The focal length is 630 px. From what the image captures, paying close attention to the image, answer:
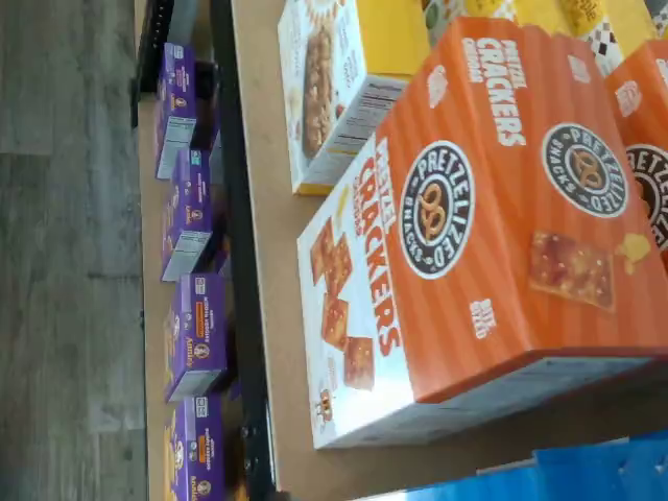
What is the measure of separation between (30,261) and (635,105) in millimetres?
1016

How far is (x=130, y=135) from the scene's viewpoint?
1.240 metres

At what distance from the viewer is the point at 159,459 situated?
950 mm

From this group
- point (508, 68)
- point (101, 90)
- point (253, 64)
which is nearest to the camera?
point (508, 68)

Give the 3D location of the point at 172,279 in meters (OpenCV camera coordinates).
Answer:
(-0.287, 0.029, 1.060)

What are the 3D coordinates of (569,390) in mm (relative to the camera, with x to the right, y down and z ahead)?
(96, 54, 268)

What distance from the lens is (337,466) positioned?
1.237ft

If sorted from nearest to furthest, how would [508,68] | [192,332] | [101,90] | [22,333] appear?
[508,68] < [192,332] < [22,333] < [101,90]

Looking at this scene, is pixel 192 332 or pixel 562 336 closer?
pixel 562 336

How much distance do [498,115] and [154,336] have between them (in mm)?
886

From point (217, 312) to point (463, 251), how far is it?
67.2 centimetres

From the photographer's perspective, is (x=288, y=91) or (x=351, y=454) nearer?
(x=351, y=454)

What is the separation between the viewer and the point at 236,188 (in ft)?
1.552

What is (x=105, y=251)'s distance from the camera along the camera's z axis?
1.125 meters

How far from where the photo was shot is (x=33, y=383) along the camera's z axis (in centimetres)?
99.5

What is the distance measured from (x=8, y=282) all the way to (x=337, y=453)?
86.3cm

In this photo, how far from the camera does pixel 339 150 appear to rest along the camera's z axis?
397 mm

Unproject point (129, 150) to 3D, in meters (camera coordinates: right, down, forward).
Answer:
(-0.412, -0.215, 1.224)

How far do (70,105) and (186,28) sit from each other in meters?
0.284

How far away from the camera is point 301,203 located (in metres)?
0.445

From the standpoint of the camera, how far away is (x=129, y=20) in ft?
4.440

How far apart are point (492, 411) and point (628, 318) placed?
0.324ft

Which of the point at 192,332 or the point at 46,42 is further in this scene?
the point at 46,42
